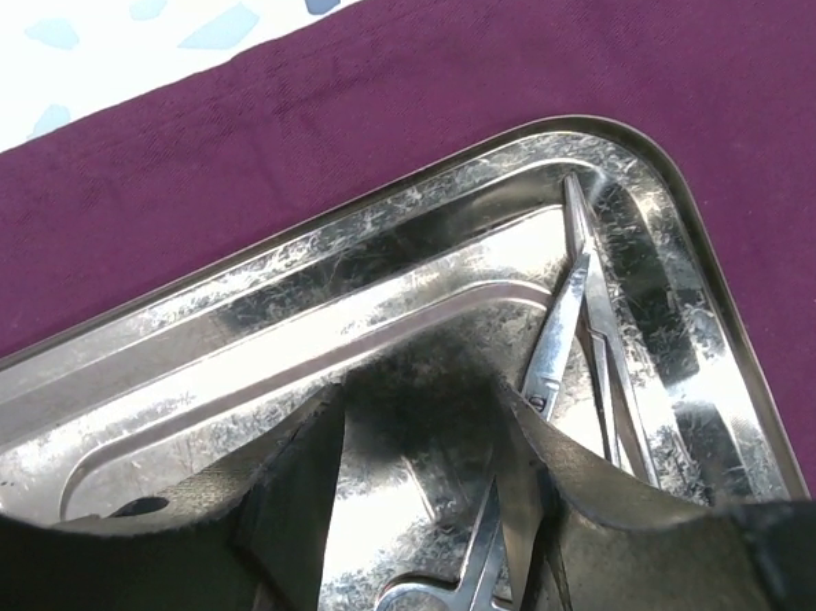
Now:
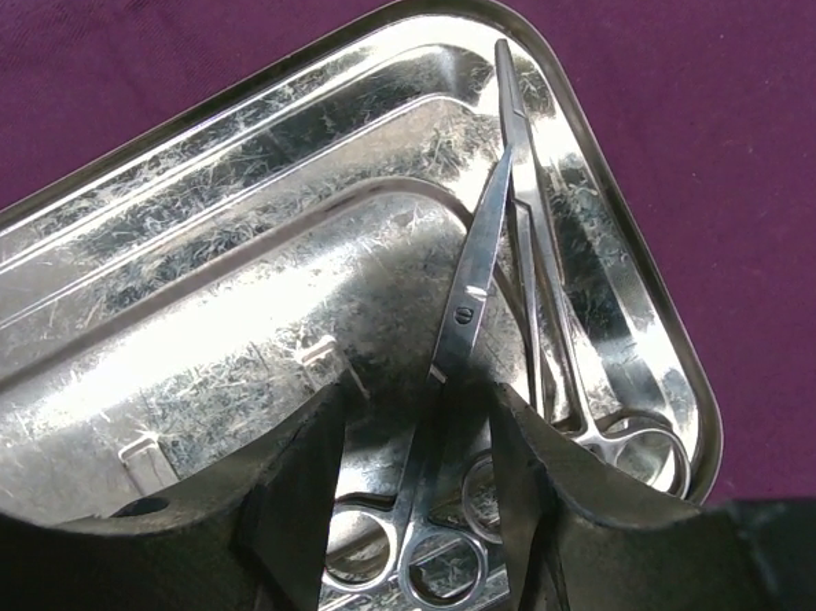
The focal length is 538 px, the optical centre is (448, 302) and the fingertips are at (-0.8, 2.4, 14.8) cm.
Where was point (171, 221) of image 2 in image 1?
[291, 309]
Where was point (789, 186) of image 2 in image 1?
out of view
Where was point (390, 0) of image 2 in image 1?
[524, 120]
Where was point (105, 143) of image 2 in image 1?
[239, 232]
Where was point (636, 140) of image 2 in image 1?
[759, 263]
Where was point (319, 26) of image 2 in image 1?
[451, 137]
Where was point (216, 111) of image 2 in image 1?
[347, 212]
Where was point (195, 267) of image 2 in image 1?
[311, 354]
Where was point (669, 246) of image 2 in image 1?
[783, 372]
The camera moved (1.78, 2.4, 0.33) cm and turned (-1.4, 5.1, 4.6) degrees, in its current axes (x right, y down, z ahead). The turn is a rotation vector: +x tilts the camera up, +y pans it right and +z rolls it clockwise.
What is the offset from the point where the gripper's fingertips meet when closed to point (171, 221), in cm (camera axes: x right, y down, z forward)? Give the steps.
In image 1: (291, 309)
Lens distortion: small
With the camera's turn undone = (291, 309) rotated by (1.4, -5.1, -4.6) degrees = (238, 311)
Shift in y = 311 - 221 = 90 px
Pixels from centre = 311 - 302 = 9 px
Depth = (focal length × move down - pixels from centre × move ahead) / shift = (538 × 2.4 - 9 × 0.33) / 90 = (1291.2 - 2.97) / 90 = 1288.23 / 90 = 14.3 cm
Right of the camera = (x - centre x) × depth / focal length = (171 - 448) × 14.3 / 538 = -7.4 cm
Down from the camera = (y - centre y) × depth / focal length = (221 - 302) × 14.3 / 538 = -2.2 cm
Offset = (right, down, depth) - fingertips = (-7.4, -2.2, 14.3) - (-0.8, 2.4, 14.8) = (-6.6, -4.6, -0.5) cm
Would closing now pinch that exact spot? no
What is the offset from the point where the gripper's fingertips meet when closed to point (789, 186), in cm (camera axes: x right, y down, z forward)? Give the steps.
In image 1: out of view, so can't triangulate
Estimated depth ≈ 14.9 cm
Right of the camera ≈ 9.6 cm
Down from the camera ≈ -3.3 cm
Offset = (right, down, depth) - fingertips = (9.6, -3.3, 14.9) - (-0.8, 2.4, 14.8) = (10.4, -5.7, 0.1) cm
Would closing now pinch that exact spot? no
